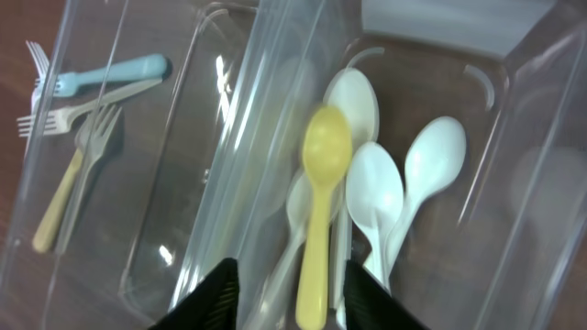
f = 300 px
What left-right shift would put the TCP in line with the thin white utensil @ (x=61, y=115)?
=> Left by 24 centimetres
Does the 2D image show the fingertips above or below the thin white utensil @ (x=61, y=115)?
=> Below
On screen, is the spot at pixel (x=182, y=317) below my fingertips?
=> Yes
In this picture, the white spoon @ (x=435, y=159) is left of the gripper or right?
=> Right
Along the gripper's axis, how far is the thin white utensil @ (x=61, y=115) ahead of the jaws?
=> 23 centimetres
